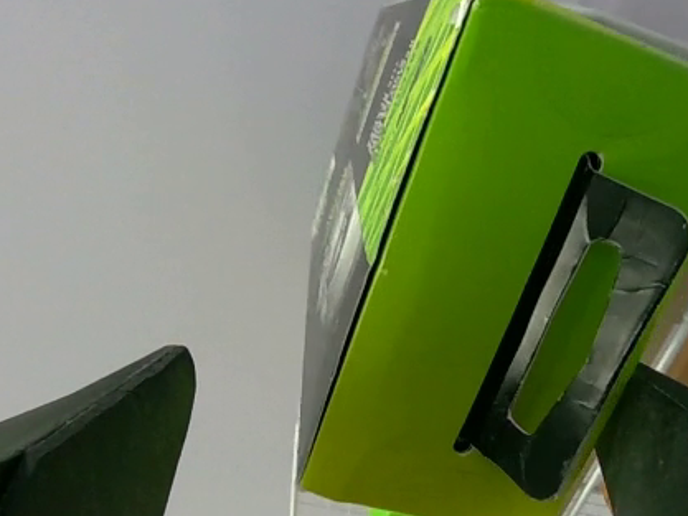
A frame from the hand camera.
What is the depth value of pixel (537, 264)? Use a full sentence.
The distance from the camera to pixel (537, 264) is 10.0 centimetres.
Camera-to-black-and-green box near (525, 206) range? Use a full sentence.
The image puts the black-and-green box near (525, 206) at a depth of 9.8 centimetres.
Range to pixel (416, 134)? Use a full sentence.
Pixel (416, 134) is at a depth of 9.8 centimetres.
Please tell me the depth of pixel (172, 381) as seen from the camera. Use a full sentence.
Measured from the camera, pixel (172, 381) is 13.9 centimetres away.
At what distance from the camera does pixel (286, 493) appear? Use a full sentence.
From the viewpoint of this photo, pixel (286, 493) is 55.7 centimetres away.
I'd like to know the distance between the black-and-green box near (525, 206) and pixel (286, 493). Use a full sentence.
The direct distance between the black-and-green box near (525, 206) and pixel (286, 493) works out to 51.0 centimetres.
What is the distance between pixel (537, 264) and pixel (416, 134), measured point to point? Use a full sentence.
Taking depth into account, pixel (537, 264) and pixel (416, 134) are 2.8 centimetres apart.
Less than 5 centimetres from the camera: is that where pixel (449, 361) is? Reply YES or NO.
NO
